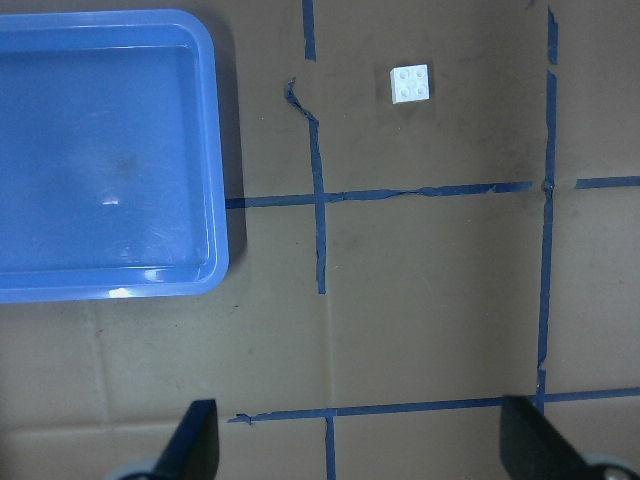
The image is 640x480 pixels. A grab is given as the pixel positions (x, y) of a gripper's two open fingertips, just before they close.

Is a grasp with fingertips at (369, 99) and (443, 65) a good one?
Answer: Yes

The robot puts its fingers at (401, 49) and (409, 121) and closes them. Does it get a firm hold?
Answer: Yes

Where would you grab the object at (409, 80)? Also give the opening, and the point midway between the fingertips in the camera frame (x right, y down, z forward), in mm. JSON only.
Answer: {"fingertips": [[380, 88], [435, 82]], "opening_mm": 55, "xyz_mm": [83, -150, 453]}

